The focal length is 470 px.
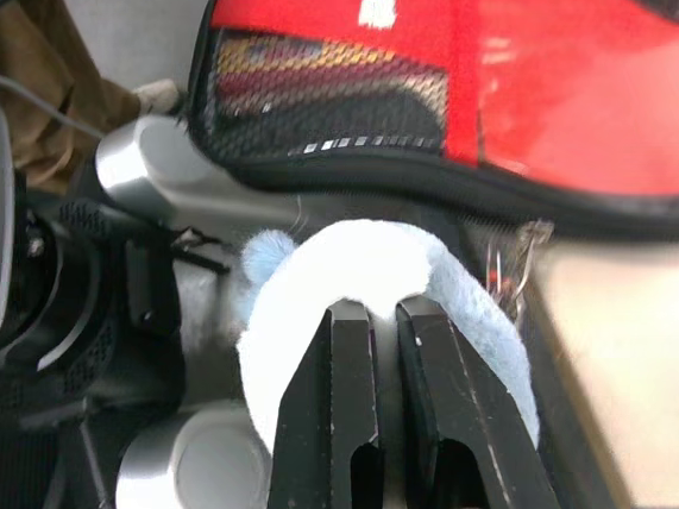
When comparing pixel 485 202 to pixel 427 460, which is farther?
pixel 485 202

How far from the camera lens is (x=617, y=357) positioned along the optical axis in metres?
0.158

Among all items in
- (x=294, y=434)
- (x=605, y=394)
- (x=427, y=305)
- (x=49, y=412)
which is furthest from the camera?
(x=49, y=412)

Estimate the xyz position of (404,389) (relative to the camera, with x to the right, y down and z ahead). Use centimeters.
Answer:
(1.1, 2.2, 7.7)

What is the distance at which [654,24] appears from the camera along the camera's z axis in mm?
184

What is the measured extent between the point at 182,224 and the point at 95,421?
175mm

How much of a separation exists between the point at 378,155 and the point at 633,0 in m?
0.122

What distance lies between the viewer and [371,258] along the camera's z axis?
9.8 cm

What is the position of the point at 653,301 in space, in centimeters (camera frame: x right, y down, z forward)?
(10.7, 1.6, 16.2)

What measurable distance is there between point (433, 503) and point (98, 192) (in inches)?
14.30

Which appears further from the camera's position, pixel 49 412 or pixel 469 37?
pixel 49 412

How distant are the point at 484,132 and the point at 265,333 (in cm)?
11.4

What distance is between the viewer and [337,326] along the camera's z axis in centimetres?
8.1

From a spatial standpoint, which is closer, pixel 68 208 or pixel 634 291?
pixel 634 291

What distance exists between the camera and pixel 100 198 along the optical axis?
355 mm

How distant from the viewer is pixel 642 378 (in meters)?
0.154

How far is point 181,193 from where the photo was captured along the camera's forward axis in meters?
0.366

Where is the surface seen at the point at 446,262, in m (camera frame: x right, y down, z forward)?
(0.023, 0.002, 0.104)

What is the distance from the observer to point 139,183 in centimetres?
35.0

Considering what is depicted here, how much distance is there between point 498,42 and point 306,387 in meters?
0.167

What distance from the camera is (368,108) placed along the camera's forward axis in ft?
0.584

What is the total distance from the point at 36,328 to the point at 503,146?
224mm

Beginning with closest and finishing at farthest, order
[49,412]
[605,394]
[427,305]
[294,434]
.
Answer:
[294,434]
[427,305]
[605,394]
[49,412]
